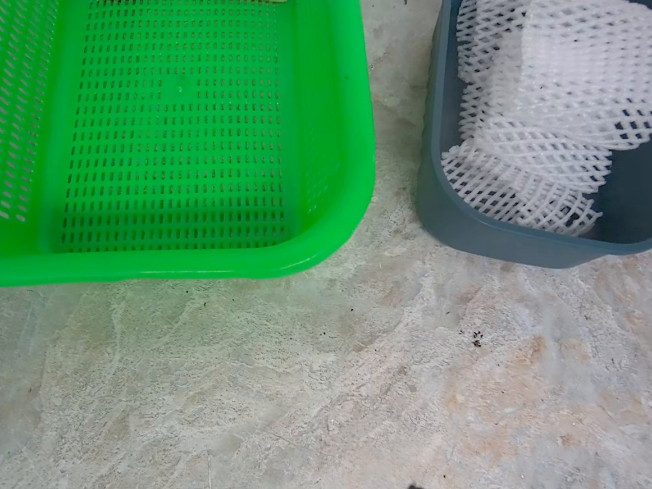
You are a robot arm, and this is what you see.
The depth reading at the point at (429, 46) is 368 millimeters.
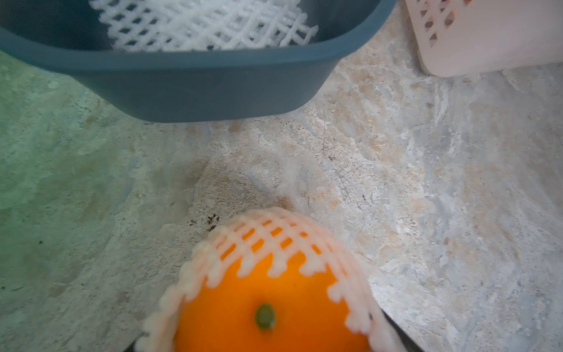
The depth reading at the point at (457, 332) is 128 millimeters.
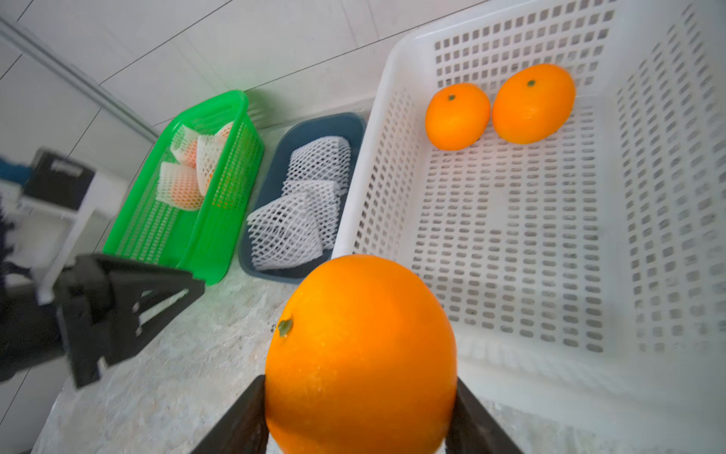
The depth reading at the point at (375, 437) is 69 millimeters.
